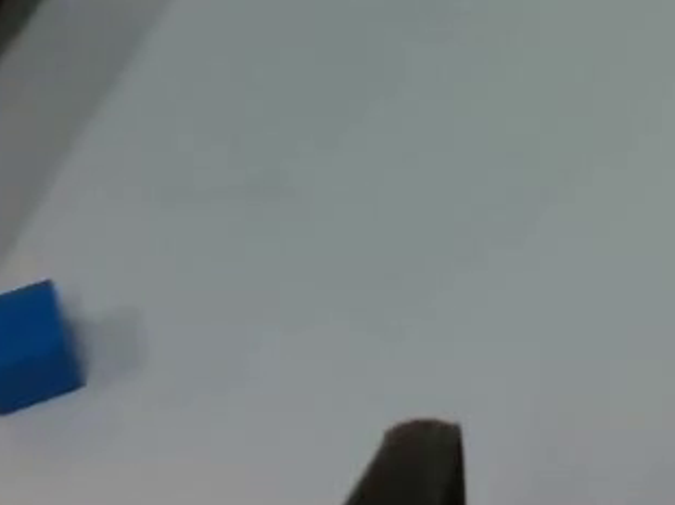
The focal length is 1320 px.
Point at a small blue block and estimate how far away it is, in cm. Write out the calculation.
Position in the image: (18, 343)
Edge pixels: (1, 296), (36, 401)
Apparent size = √((36 - 1)² + (401 - 296)²) = 111 px
Real size ≈ 3.6 cm
Distance from the camera = focal length × real size / apparent size = 1320 × 3.6 / 111 = 42.8 cm
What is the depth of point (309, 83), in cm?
52.8
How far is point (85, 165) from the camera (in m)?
0.502
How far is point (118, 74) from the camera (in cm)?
53.2
